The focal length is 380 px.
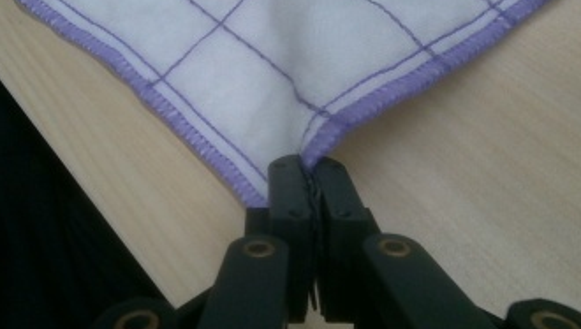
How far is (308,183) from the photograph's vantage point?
9.6 cm

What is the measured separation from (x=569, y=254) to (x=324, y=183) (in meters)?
0.09

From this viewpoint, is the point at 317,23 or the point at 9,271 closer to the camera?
the point at 317,23

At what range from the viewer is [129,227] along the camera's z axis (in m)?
0.13

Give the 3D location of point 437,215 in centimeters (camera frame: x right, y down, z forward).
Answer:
(4.8, 1.7, 12.8)

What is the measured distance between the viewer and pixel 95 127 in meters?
0.14

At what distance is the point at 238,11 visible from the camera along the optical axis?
155 mm

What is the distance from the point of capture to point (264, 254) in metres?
0.07

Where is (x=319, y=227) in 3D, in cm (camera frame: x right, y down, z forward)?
(0.6, 1.4, 8.7)

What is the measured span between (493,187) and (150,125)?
123 millimetres

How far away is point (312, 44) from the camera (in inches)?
5.53

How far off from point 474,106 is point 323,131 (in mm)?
66

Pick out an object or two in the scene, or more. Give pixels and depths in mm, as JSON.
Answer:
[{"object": "cloth", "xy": [291, 29], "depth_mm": 148}]

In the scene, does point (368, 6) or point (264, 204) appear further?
point (368, 6)

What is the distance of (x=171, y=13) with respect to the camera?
0.16m

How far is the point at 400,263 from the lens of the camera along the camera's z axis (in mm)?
67

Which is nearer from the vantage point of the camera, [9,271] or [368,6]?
[368,6]

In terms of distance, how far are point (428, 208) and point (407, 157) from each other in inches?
0.73
